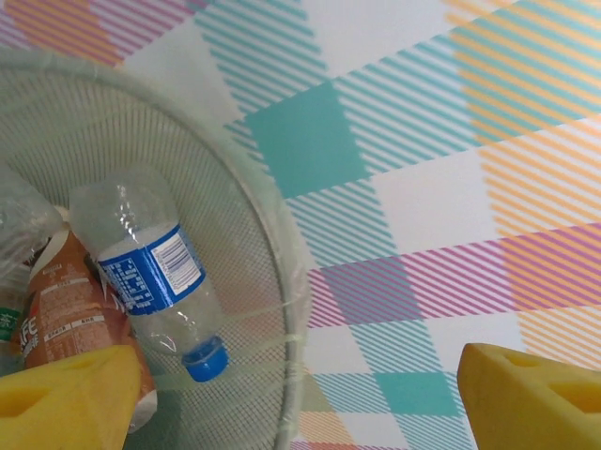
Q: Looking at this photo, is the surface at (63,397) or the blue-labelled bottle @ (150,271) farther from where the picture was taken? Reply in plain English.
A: Looks like the blue-labelled bottle @ (150,271).
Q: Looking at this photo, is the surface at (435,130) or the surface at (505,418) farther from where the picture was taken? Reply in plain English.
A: Looks like the surface at (435,130).
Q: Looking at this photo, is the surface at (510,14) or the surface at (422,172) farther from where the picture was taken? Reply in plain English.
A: Looks like the surface at (422,172).
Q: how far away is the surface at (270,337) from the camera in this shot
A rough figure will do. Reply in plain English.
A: About 27 centimeters from the camera.
